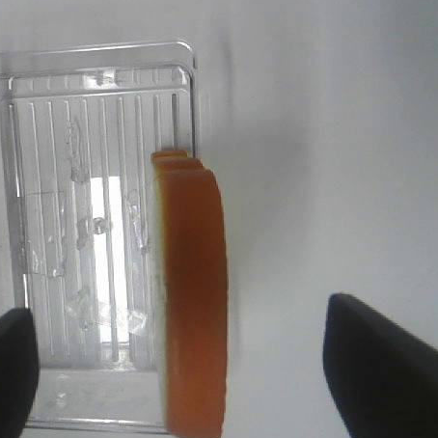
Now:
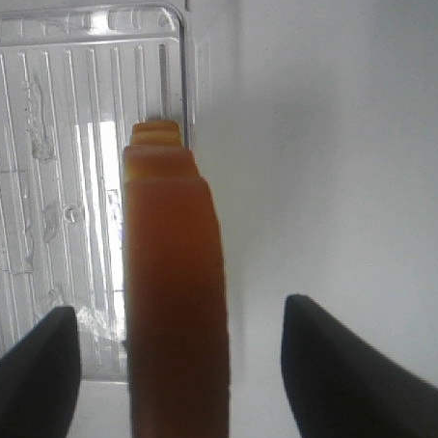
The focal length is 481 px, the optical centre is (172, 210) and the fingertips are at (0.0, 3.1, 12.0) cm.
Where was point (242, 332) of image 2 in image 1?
[239, 327]
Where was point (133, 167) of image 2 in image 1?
[158, 168]
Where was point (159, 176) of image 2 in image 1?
[178, 169]
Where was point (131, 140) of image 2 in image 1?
[151, 162]
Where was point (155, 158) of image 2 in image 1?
[174, 161]
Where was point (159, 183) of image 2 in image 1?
[178, 172]
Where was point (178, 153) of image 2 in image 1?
[190, 160]
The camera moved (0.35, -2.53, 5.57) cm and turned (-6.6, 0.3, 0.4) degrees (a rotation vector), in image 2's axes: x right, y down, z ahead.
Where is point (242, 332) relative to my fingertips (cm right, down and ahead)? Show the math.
Same point in image 1: (239, 327)
Lens distortion: small
Corrected for the turn = (239, 327) rotated by (6.6, -0.3, -0.4) degrees = (236, 269)
Disparity in y = 269 - 332 = -63 px
Pixels from centre = 269 - 210 = 59 px
Depth = (focal length * move down - pixels from centre * move ahead) / disparity = (481 * (-2.53) - 59 * 5.57) / (-63) = (-1216.93 - 328.63) / (-63) = -1545.56 / (-63) = 24.5 cm
Right of the camera = (x - centre x) * depth / focal length = (242 - 172) * 24.5 / 481 = 3.6 cm
Down from the camera = (y - centre y) * depth / focal length = (332 - 210) * 24.5 / 481 = 6.2 cm
Offset = (right, down, depth) - fingertips = (3.6, 6.2, 24.5) - (0.0, 3.1, 12.0) = (3.6, 3.1, 12.5) cm
Between the fingers? no
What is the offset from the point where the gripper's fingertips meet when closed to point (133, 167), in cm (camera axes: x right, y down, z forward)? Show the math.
Same point in image 1: (158, 168)
Lens distortion: small
Corrected for the turn = (158, 168) rotated by (6.6, -0.3, -0.4) degrees = (155, 111)
Disparity in y = 111 - 167 = -56 px
Pixels from centre = 111 - 210 = -99 px
Depth = (focal length * move down - pixels from centre * move ahead) / disparity = (481 * (-2.53) - (-99) * 5.57) / (-56) = (-1216.93 - (-551.43)) / (-56) = -665.5 / (-56) = 11.9 cm
Right of the camera = (x - centre x) * depth / focal length = (133 - 172) * 11.9 / 481 = -1.0 cm
Down from the camera = (y - centre y) * depth / focal length = (167 - 210) * 11.9 / 481 = -1.1 cm
Offset = (right, down, depth) - fingertips = (-1.0, -1.1, 11.9) - (0.0, 3.1, 12.0) = (-1.0, -4.2, -0.1) cm
Between the fingers? no
